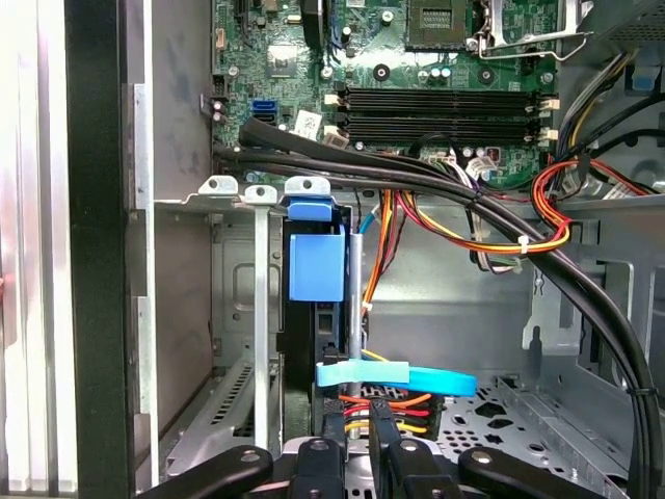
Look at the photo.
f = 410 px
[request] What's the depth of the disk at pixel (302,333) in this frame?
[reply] 16.6 cm
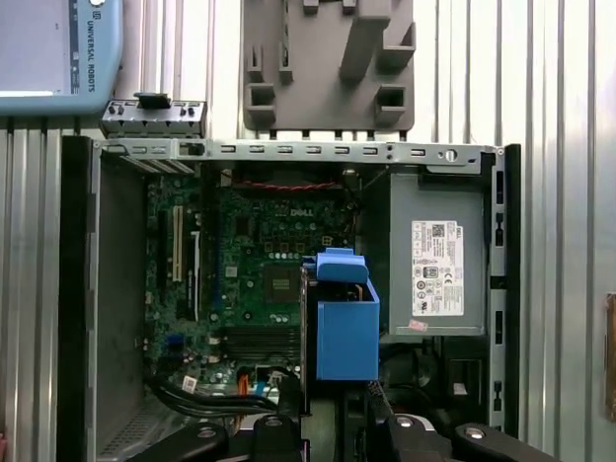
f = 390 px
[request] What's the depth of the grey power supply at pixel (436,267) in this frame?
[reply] 31.8 cm
